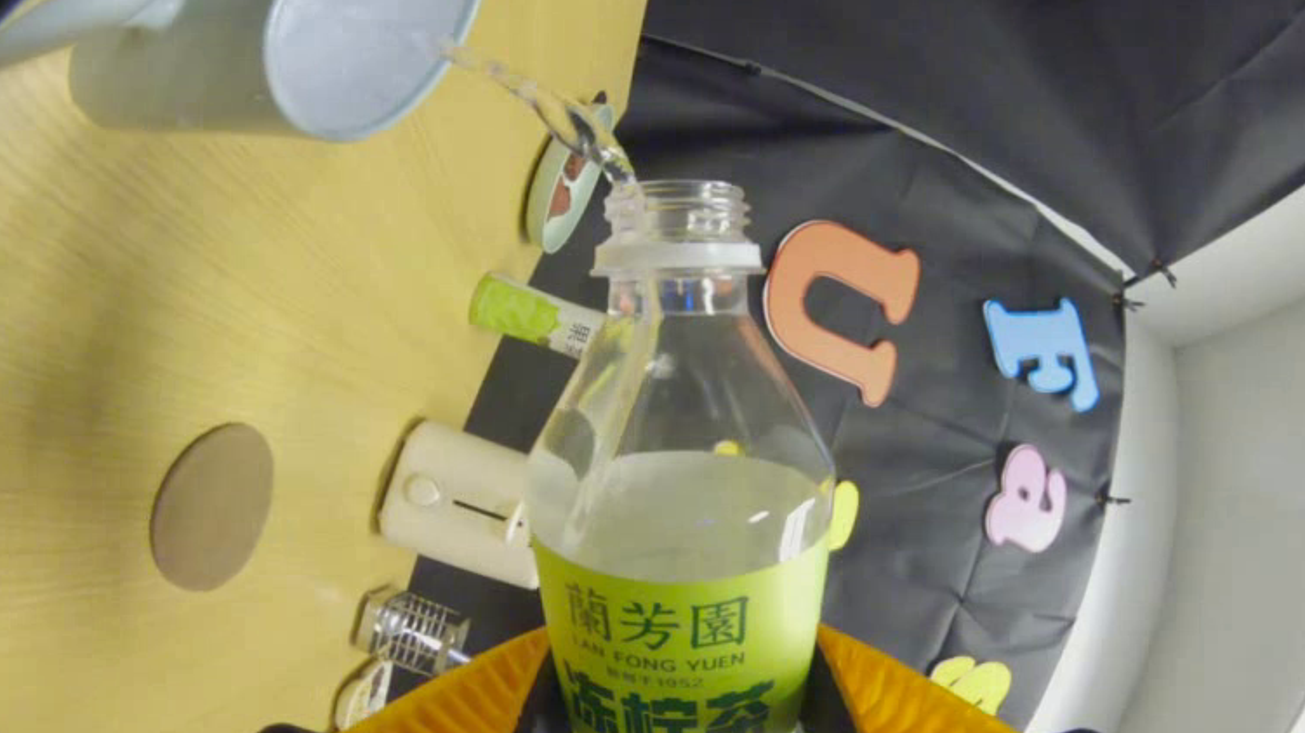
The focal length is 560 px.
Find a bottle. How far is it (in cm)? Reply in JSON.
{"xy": [680, 478], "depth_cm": 9.3}
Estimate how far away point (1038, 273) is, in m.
1.04
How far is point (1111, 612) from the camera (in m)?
1.20
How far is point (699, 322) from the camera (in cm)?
10.2
